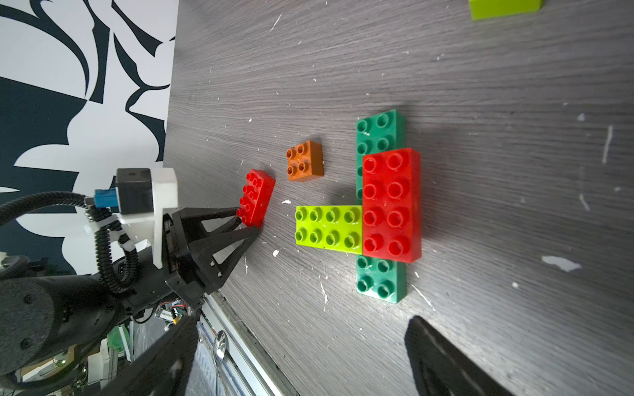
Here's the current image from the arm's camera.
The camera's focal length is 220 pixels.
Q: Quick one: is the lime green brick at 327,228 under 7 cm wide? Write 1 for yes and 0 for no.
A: 1
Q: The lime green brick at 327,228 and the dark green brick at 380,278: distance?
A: around 5.1 cm
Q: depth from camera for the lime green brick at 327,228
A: around 17.3 cm
